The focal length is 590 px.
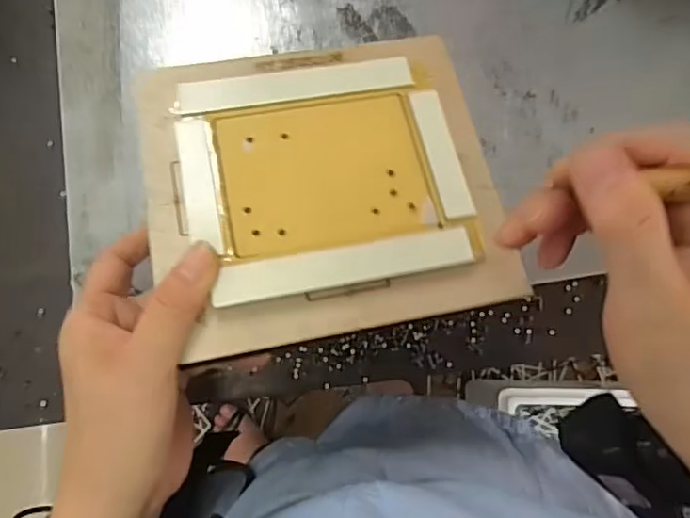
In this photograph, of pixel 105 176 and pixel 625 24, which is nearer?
pixel 105 176

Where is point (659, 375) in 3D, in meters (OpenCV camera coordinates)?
(0.114, 0.041, 0.227)

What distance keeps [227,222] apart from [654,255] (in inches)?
6.98

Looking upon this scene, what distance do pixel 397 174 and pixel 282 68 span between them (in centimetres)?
9.1

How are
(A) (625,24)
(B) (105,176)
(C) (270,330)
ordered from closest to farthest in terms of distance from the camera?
(C) (270,330) < (B) (105,176) < (A) (625,24)

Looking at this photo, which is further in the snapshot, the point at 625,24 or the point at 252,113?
the point at 625,24

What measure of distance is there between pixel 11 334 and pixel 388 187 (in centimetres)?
24.4

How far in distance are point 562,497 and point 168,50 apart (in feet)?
1.170

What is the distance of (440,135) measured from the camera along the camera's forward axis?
0.311 meters

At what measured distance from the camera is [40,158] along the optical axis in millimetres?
365

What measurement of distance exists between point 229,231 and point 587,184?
15.6 centimetres

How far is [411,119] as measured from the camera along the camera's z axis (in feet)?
1.019

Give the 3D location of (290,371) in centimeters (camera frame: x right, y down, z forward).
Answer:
(-3.3, 6.6, 35.9)

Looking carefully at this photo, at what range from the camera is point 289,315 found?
0.921 feet

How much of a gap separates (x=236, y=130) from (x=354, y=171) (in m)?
0.064

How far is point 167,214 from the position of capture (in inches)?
11.26

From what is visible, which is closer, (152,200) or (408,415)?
(152,200)

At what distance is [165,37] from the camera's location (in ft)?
1.164

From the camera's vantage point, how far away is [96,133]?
34.2 cm

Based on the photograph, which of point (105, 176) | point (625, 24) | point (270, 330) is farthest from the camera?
point (625, 24)

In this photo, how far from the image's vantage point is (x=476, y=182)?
308mm

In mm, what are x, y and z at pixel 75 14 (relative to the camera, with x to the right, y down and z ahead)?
(-169, -153, 350)

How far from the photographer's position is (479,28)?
0.370 meters
